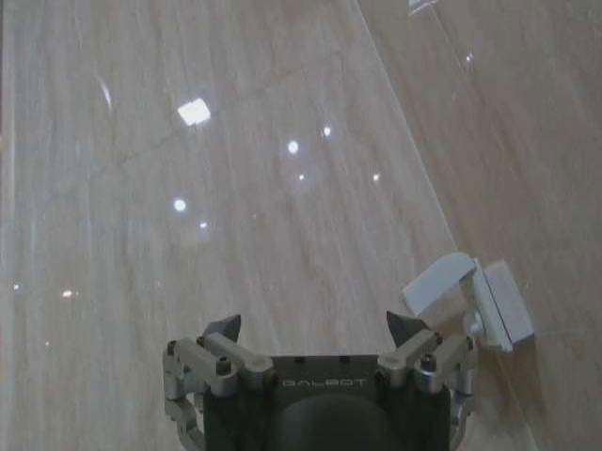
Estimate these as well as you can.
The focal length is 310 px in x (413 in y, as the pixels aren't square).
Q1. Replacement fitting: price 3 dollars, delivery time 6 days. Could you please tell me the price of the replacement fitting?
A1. 3 dollars

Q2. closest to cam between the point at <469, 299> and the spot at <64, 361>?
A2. the point at <469, 299>

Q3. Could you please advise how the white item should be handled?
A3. Gently, without forcing its angled flap.

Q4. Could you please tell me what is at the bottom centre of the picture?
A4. It is a dark robotic gripper with two jointed fingers.

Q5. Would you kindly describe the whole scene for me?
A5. A dark robotic gripper with grey metal joints reaches in from the bottom edge, in front of a glossy, beige-brown tiled surface with a streaked, stone-like pattern. Several bright spots of light are reflected in the tiles. A small white item with an angled flap is at the lower right.

